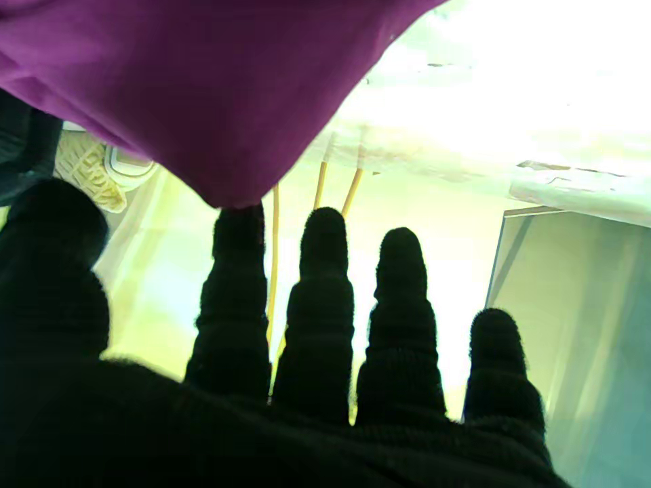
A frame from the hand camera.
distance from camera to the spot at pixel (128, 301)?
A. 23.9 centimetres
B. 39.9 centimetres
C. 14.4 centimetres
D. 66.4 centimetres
D
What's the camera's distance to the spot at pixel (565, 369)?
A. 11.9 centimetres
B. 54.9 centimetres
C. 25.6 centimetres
B
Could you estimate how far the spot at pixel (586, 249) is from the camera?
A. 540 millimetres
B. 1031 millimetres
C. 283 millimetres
A
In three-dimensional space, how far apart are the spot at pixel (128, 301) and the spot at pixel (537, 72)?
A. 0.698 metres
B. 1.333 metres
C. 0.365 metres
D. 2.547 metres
A
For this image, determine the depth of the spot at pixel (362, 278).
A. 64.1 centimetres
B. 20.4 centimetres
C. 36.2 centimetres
A
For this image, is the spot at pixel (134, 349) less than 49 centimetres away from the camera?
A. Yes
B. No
B
